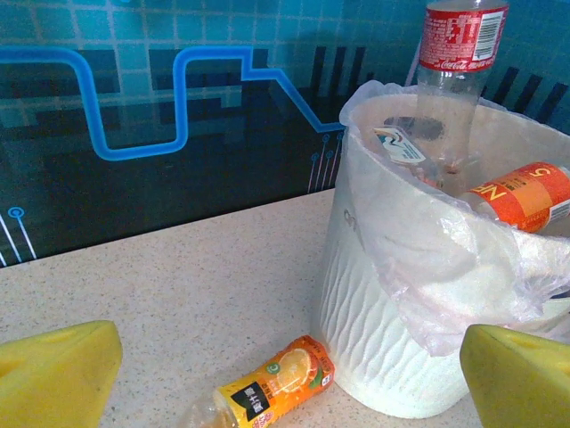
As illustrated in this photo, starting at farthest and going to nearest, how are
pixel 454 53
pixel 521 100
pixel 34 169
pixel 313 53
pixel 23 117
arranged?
pixel 521 100 > pixel 313 53 > pixel 34 169 > pixel 23 117 > pixel 454 53

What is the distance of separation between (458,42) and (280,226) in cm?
43.3

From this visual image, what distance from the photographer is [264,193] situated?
689 millimetres

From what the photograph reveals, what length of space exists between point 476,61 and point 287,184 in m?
0.451

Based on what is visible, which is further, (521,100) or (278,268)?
(521,100)

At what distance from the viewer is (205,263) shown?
55.4 centimetres

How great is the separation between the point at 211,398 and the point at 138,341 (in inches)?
5.74

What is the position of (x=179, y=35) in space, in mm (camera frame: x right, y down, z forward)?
(-137, -231, 446)

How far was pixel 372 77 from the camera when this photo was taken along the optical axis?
25.82 inches

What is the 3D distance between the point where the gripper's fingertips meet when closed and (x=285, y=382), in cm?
30.4

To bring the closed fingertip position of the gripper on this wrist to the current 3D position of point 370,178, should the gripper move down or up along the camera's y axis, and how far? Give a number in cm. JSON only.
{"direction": "up", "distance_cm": 6.0}

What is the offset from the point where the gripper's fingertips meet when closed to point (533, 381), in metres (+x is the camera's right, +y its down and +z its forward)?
(0.048, -0.001, -0.026)

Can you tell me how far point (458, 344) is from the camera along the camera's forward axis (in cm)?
23.7

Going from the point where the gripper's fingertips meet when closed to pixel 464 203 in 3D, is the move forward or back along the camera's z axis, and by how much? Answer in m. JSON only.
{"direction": "forward", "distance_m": 0.128}

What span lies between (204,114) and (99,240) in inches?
10.41

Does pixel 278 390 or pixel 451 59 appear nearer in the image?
pixel 451 59

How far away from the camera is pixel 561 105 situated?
22.71 inches

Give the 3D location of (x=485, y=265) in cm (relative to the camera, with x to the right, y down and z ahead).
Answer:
(12.7, 3.3, 21.8)

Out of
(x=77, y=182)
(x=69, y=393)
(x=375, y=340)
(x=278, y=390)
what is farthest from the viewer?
(x=77, y=182)

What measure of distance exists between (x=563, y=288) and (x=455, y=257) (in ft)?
0.216

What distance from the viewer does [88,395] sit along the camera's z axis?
0.081 metres

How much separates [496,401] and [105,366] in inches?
3.73

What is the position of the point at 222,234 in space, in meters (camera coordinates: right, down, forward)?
(-0.111, 0.036, 0.614)

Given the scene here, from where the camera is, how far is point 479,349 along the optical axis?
3.35 inches

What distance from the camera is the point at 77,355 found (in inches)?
3.00

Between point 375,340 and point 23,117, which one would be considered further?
point 23,117

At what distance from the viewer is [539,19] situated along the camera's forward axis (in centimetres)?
57.5
